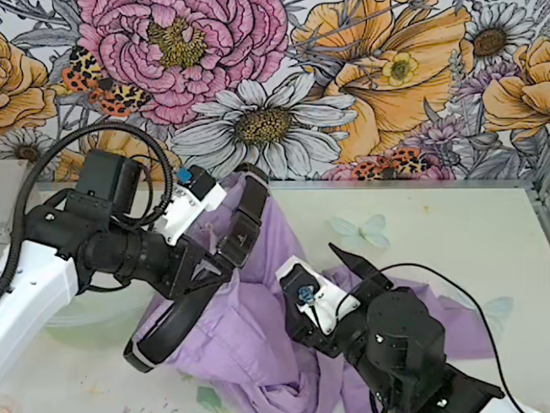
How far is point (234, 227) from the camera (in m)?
0.81
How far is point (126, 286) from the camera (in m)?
0.73
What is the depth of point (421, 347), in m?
0.58
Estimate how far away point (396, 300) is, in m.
0.62
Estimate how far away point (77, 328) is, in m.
1.05
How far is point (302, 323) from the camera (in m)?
0.73
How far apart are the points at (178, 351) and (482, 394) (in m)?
0.34
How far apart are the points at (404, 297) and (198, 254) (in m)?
0.22
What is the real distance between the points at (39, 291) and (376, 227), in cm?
78.2
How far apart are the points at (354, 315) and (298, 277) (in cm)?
9.1
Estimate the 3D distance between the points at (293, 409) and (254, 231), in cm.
23.1
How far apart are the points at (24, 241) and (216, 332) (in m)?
0.28
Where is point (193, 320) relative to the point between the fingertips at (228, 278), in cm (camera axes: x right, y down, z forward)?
-4.2, 5.0, -1.4
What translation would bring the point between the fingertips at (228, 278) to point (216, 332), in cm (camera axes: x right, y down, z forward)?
-1.5, 6.4, -1.9
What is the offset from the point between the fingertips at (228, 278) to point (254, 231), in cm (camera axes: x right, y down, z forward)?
3.4, -5.8, 3.4
